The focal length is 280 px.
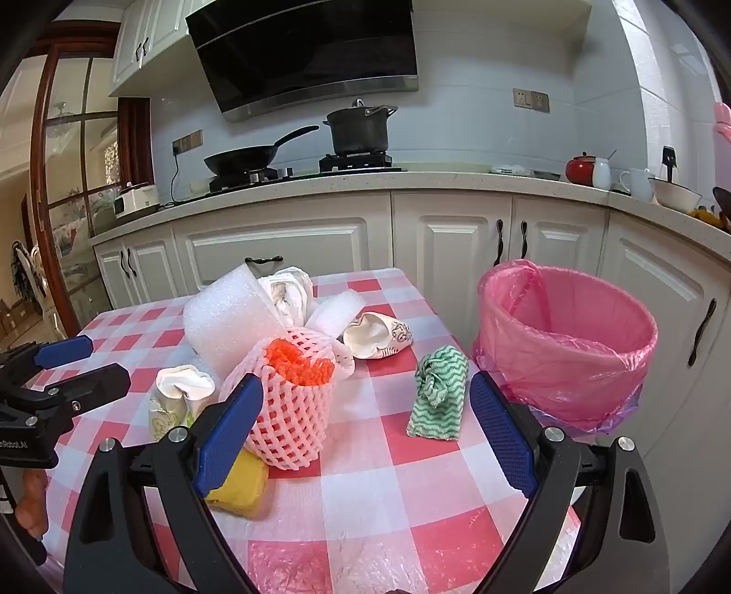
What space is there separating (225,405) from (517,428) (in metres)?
0.10

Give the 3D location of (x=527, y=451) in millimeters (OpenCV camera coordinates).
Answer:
(46, 43, 63)

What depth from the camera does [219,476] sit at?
0.07 meters

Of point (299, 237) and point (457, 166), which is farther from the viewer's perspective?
point (457, 166)

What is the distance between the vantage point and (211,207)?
2.272 feet

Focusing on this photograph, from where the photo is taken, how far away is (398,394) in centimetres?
26.9

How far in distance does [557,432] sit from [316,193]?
0.66 metres

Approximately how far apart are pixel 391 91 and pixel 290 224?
78.3cm

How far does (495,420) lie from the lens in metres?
0.09

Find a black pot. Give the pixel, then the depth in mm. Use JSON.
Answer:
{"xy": [359, 130], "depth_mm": 765}

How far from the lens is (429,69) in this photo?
2.852ft

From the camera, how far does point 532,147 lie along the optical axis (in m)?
0.94

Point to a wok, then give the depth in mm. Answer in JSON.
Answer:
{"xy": [247, 160], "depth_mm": 868}

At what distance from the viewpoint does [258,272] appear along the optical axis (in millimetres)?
788

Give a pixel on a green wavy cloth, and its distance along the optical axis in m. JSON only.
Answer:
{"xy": [439, 397], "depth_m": 0.215}

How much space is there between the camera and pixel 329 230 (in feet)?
2.29

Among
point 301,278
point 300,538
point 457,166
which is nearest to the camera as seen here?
point 300,538

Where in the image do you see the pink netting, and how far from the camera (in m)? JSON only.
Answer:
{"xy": [293, 411], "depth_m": 0.167}

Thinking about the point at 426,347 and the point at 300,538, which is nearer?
the point at 300,538

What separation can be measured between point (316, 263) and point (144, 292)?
863 mm

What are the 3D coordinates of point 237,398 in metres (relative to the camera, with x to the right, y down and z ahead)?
(-0.047, 0.035, 0.091)

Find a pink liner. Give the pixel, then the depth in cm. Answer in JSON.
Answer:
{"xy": [567, 342], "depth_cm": 19.2}
